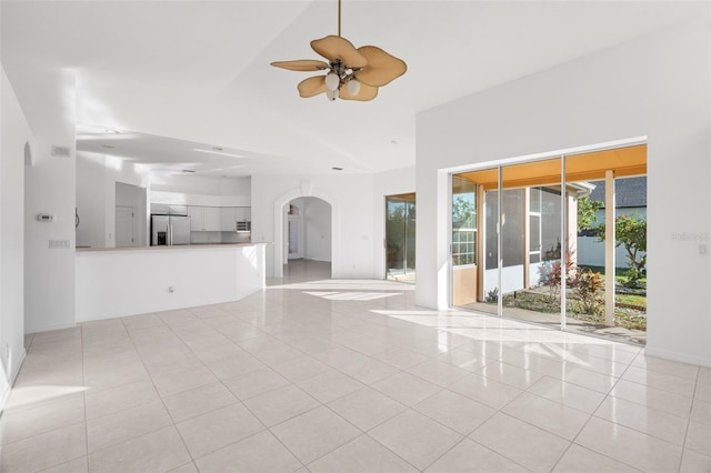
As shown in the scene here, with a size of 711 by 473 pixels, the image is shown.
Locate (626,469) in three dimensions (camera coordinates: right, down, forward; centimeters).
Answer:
(146, 125, 189)

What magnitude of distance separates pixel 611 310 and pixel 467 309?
1943mm

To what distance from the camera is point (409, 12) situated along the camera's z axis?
3.68 meters

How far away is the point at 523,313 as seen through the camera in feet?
17.4

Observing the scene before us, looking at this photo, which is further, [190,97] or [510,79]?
[190,97]

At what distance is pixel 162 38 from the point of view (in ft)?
13.5

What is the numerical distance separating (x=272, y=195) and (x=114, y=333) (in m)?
6.20

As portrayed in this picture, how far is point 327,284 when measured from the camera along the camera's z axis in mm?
8719

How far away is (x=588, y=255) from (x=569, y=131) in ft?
5.45

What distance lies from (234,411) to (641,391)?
10.5ft

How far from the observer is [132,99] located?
5676 millimetres

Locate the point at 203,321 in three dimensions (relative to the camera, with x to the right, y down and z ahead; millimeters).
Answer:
(-2161, 1211, 4988)

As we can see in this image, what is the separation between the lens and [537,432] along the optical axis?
224cm

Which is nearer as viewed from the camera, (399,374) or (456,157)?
(399,374)

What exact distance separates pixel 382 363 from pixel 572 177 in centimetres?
352

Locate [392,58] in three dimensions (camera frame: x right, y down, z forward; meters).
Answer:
(0.28, -1.36, 2.68)

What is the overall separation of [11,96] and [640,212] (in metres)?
6.52

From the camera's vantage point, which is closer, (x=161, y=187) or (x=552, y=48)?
(x=552, y=48)

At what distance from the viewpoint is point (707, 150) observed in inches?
131

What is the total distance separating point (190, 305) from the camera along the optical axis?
5867 millimetres

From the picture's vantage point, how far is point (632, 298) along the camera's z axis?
14.5 feet

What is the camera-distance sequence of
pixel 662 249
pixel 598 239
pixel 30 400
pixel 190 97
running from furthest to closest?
1. pixel 190 97
2. pixel 598 239
3. pixel 662 249
4. pixel 30 400

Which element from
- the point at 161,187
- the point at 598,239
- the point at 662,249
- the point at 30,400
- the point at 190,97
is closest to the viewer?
the point at 30,400
